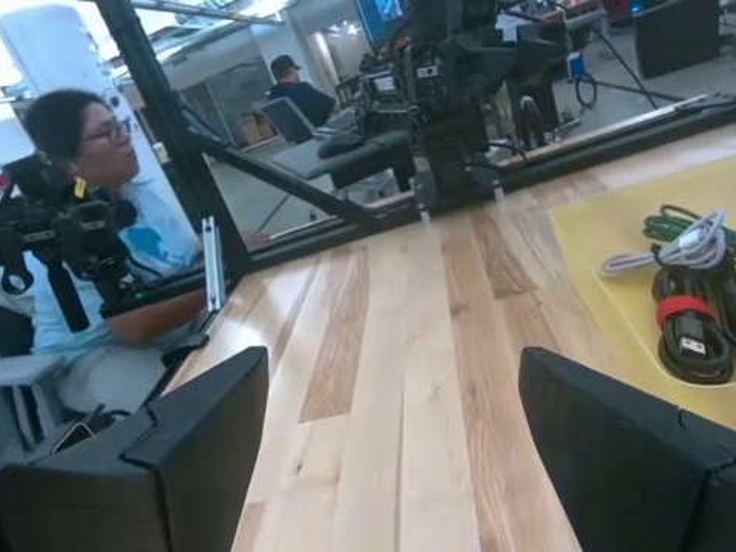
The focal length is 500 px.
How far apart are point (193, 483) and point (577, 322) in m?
0.382

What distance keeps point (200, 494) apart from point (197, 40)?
491.9 cm

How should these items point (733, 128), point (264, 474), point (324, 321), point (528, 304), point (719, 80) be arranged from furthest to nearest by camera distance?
point (719, 80)
point (733, 128)
point (324, 321)
point (528, 304)
point (264, 474)

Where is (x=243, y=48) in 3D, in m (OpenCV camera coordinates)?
(-1.090, -1.983, 4.295)

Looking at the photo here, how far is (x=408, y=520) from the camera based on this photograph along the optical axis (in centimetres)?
28.6

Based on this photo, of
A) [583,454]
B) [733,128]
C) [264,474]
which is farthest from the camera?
[733,128]

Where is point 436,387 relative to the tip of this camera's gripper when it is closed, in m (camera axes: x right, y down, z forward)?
(0.046, 0.066, 0.276)

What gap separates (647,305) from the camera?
0.385 meters

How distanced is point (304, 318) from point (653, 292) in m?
0.355

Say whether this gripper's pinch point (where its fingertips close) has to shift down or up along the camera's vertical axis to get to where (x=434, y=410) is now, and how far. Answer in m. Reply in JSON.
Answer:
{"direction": "down", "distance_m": 0.078}

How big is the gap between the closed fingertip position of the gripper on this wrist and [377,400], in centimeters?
29.8

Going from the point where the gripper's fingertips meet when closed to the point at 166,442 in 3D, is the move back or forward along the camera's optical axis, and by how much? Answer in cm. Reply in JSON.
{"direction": "back", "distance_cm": 4.6}

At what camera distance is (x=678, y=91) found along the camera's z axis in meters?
4.168

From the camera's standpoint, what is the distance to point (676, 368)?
11.54 inches

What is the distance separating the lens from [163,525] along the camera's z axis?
59 mm

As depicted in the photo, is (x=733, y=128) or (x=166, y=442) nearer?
(x=166, y=442)

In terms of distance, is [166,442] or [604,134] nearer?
[166,442]

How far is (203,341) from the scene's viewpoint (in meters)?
0.612

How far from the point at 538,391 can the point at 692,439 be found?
34mm

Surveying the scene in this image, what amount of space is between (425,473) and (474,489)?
0.035 m

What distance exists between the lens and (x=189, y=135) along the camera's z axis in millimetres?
725

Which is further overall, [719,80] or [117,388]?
[719,80]

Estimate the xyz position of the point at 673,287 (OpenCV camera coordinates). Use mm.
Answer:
(217, 8, 359)

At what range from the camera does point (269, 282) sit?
73.3cm

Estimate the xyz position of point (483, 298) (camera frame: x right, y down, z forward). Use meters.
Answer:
(0.111, 0.022, 0.483)

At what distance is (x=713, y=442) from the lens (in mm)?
66

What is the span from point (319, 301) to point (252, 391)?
0.519 m
